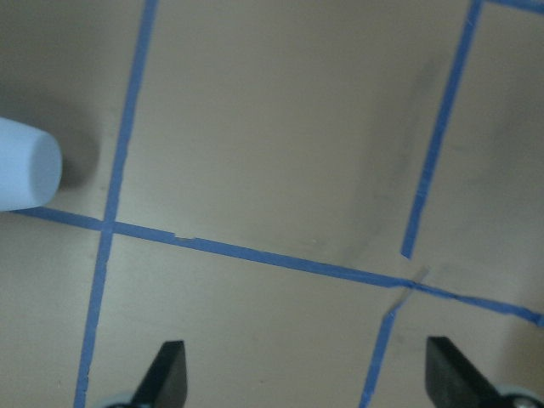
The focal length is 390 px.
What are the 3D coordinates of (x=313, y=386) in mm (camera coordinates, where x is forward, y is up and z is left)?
(343, -157, -35)

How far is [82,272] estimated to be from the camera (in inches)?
12.92

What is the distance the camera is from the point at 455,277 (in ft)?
1.07

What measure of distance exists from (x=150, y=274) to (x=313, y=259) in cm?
13.5

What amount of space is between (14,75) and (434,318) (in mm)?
392

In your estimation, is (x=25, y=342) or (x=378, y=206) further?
(x=25, y=342)

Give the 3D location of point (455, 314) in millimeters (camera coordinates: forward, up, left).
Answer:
(332, -92, -153)

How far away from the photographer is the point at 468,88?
304 mm

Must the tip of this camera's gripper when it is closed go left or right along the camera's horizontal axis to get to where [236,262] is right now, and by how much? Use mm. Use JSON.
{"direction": "left", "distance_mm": 42}

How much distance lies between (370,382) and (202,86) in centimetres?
28.4

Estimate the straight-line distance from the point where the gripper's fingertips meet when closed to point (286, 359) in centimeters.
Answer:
19.4

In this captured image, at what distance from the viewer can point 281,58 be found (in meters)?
0.30

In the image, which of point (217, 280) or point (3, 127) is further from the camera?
point (217, 280)

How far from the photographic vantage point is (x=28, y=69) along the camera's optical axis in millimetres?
305

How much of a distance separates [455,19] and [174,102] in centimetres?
22.2

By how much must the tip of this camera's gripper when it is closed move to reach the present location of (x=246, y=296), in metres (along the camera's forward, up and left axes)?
(0.170, -0.018, 0.035)

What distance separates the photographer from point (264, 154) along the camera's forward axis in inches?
12.30

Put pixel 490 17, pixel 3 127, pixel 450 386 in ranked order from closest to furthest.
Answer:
pixel 450 386, pixel 3 127, pixel 490 17

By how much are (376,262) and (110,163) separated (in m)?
0.23

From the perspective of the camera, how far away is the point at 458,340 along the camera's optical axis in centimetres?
33.5

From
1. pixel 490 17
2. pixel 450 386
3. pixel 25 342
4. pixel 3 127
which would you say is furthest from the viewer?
pixel 25 342

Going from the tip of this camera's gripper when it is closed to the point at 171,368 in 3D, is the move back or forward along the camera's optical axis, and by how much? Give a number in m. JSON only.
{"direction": "back", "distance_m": 0.035}

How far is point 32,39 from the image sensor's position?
0.30 m

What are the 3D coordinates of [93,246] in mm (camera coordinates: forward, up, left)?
(325, -34, 148)

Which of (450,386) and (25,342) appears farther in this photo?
(25,342)

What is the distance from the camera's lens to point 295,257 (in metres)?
0.33

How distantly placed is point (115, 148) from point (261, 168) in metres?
0.12
